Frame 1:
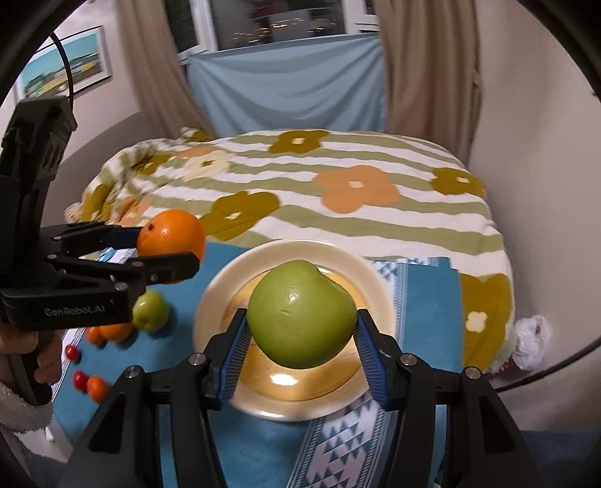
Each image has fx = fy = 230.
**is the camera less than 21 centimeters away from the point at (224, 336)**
Yes

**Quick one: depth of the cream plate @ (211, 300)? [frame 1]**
24.0 centimeters.

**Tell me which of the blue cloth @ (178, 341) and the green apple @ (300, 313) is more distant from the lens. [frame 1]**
The blue cloth sits farther back.

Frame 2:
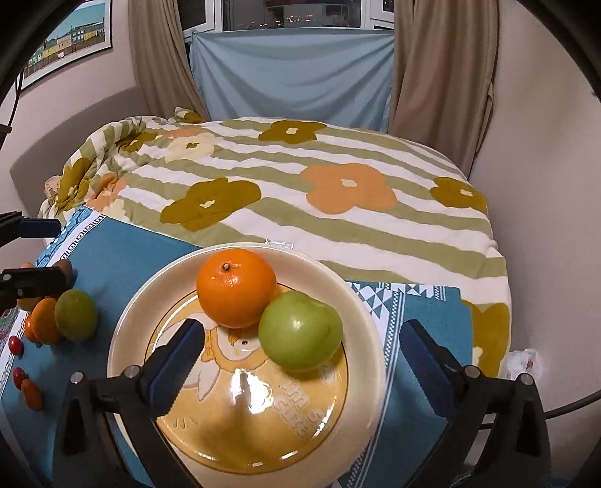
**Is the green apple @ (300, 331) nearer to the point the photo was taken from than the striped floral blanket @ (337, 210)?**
Yes

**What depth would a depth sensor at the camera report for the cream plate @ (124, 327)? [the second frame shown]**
Estimated at 13.9 centimeters.

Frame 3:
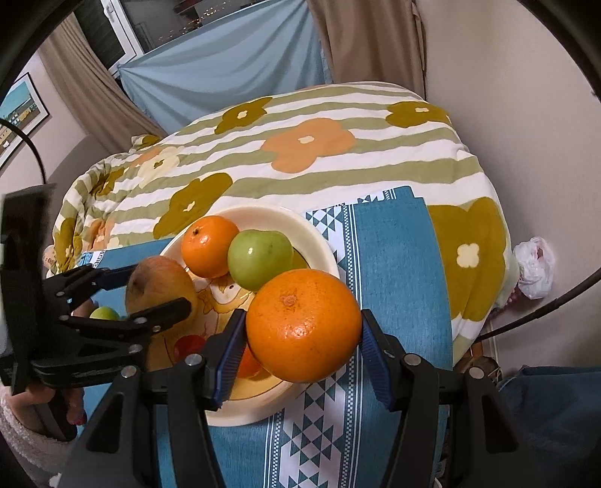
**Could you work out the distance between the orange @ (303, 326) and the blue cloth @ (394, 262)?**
Somewhere around 12.0 centimeters.

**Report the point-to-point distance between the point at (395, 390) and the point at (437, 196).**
approx 47.4 centimeters

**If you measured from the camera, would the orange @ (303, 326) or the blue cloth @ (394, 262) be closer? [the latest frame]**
The orange is closer.

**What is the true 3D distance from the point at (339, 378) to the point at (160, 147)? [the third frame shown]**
About 130.2 centimeters, straight-line.

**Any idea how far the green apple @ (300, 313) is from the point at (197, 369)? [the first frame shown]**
I'd say 4.8 centimeters.

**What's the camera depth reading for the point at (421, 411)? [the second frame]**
Approximately 12.4 centimeters.

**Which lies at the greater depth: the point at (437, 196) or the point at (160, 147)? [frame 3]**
It's the point at (160, 147).

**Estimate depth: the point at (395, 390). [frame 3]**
That's 6.1 centimeters.

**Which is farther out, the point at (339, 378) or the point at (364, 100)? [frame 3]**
The point at (364, 100).

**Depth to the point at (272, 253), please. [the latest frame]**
Roughly 16.8 centimeters from the viewpoint.

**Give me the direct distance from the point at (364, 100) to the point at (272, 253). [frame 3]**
Looks like 84.5 centimeters.

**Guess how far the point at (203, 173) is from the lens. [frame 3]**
Roughly 70.3 centimeters from the viewpoint.

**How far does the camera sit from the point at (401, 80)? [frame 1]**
It's about 83.4 centimeters away.

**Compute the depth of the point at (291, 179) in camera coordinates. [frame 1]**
About 78.1 centimeters from the camera.

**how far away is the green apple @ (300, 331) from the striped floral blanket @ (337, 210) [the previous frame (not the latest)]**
Roughly 48.7 centimeters in a straight line.

